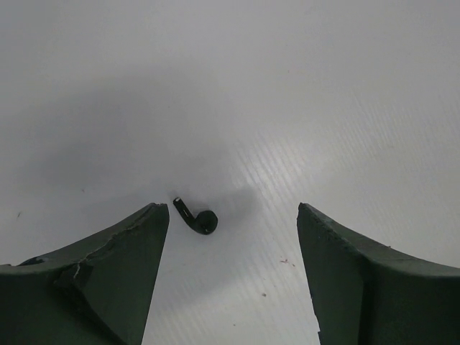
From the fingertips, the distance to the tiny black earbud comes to four centimetres.
